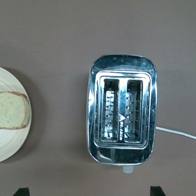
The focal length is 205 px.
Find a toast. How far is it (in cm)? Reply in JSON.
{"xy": [7, 110], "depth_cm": 58.6}
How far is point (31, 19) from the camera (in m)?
0.621
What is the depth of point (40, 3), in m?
0.619
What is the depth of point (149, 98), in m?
0.458
